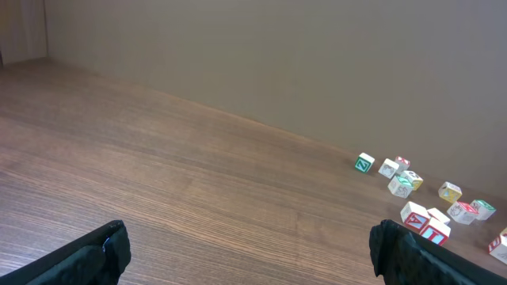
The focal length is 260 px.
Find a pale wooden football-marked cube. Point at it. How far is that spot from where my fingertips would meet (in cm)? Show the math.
Where the fingertips would meet: at (251, 234), depth ≈ 9.5 cm
Pale wooden football-marked cube: at (463, 214), depth ≈ 48.4 cm
Ahead = object depth - fingertip depth = 48.4 - 9.5 = 38.9 cm
Right of the fingertips ≈ 39.9 cm
Down from the fingertips ≈ 10.1 cm
Total distance = √(ahead² + right² + down²) = √(38.9² + 39.9² + 10.1²) = 56.6 cm
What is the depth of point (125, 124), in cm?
46.3
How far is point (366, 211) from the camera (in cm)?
43.8
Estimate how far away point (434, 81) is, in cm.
54.4
